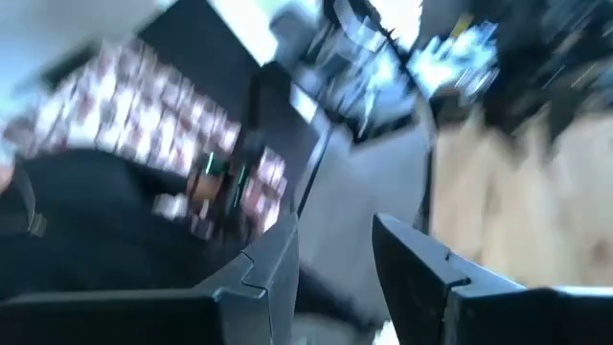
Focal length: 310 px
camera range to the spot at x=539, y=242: 493 millimetres.
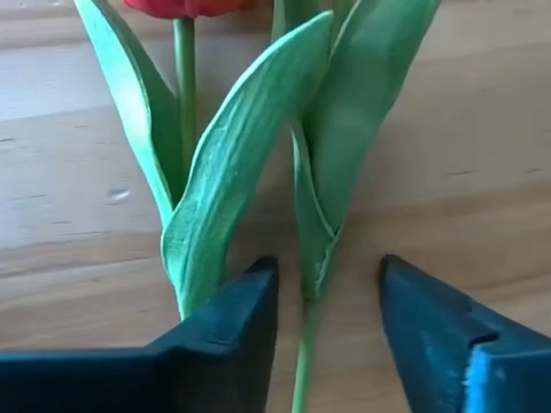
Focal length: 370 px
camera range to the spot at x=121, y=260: 109 millimetres.
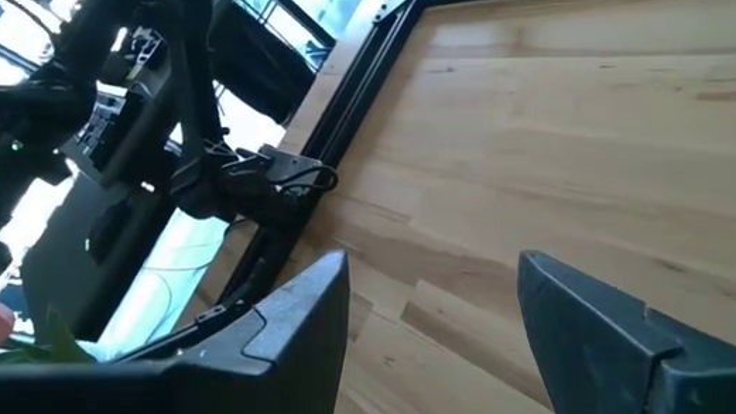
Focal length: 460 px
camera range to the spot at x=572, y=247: 365 millimetres.
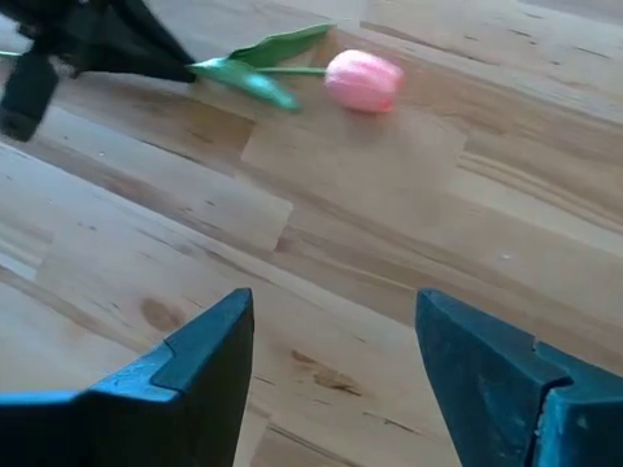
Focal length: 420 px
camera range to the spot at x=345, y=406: 265 millimetres.
